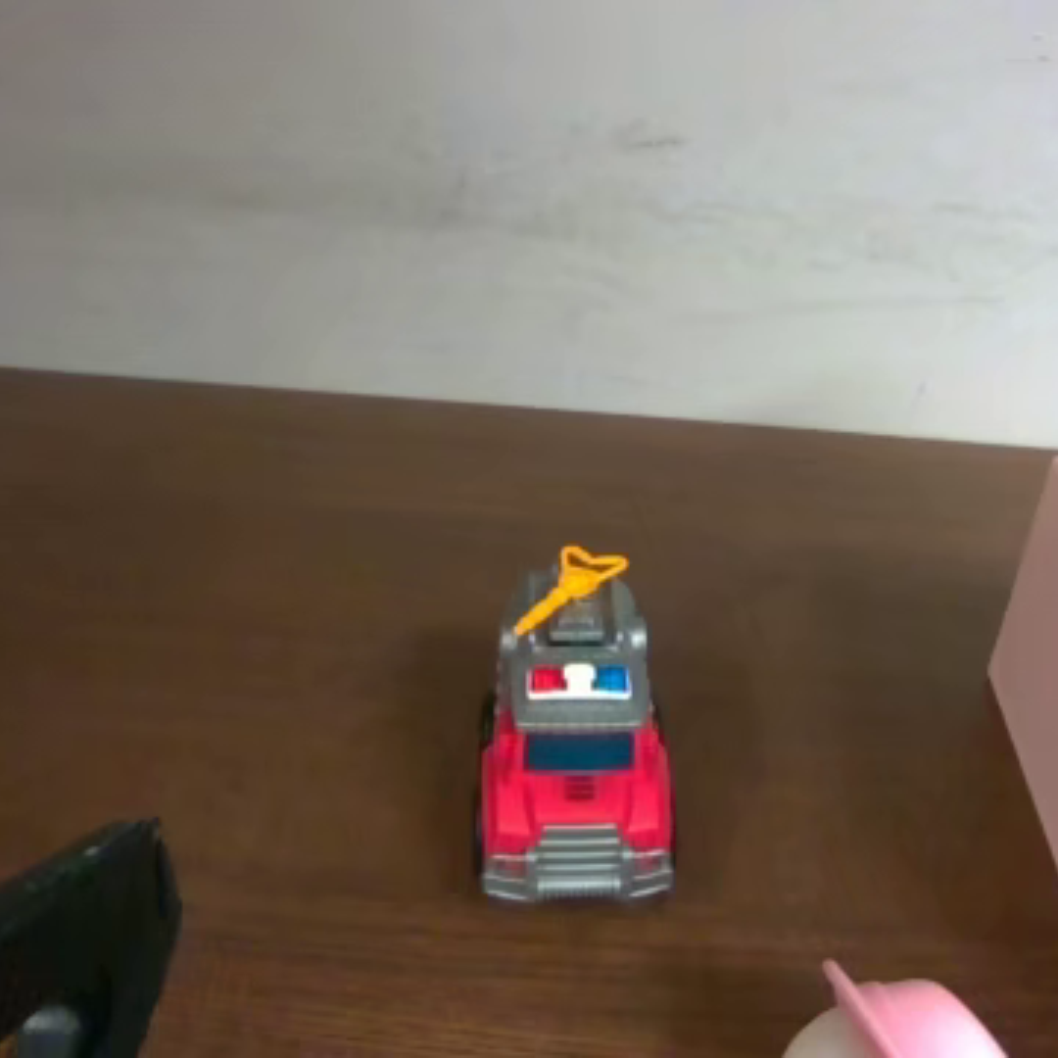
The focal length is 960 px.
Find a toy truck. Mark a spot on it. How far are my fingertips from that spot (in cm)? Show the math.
Where the fingertips would meet: at (624, 869), depth ≈ 9.5 cm
Toy truck: at (574, 836), depth ≈ 27.8 cm
Ahead = object depth - fingertip depth = 27.8 - 9.5 = 18.3 cm
Right of the fingertips ≈ -1.6 cm
Down from the fingertips ≈ 5.5 cm
Distance = √(ahead² + right² + down²) = √(18.3² + (-1.6)² + 5.5²) = 19.2 cm
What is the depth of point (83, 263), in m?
0.62
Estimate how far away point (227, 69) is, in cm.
55.4
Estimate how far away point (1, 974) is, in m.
0.07
